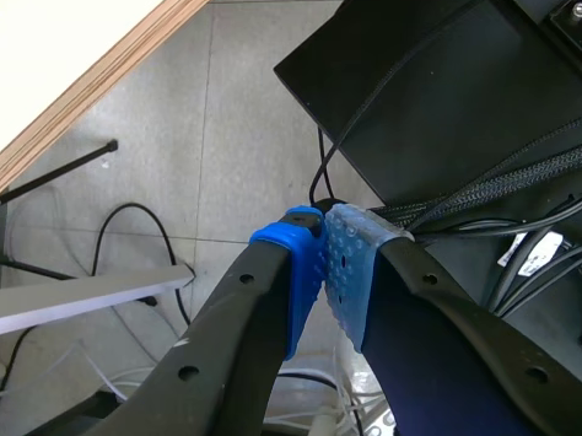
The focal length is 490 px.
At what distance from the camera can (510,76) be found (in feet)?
1.09

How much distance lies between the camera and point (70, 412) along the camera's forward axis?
87.1 cm

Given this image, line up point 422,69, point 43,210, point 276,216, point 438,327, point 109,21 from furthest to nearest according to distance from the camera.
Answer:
point 43,210, point 276,216, point 422,69, point 109,21, point 438,327

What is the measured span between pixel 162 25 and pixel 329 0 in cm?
82.3

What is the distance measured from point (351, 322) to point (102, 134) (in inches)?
38.76

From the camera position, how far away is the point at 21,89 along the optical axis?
15.5 cm

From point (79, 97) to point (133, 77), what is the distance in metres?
0.89

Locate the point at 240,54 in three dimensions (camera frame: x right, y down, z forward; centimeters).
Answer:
(-9.9, -31.9, 93.2)

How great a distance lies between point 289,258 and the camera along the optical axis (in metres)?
0.10

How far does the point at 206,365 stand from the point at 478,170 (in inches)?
12.25

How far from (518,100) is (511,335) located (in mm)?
306

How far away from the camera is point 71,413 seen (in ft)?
2.84

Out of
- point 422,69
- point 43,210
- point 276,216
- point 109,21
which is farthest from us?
point 43,210

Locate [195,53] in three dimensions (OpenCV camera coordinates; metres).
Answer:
(-0.190, -0.328, 0.951)

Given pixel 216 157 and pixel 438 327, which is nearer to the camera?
pixel 438 327

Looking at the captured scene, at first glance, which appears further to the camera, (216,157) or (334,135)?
(216,157)

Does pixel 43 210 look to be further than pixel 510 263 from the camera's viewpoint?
Yes

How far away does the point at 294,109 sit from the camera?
2.991ft

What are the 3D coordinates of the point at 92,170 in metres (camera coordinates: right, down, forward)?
(-0.412, -0.100, 0.995)

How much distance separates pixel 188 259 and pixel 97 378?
31.5 cm

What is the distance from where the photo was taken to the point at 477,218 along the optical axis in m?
0.33

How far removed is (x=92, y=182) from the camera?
3.265 ft

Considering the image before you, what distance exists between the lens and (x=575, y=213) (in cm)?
28.8
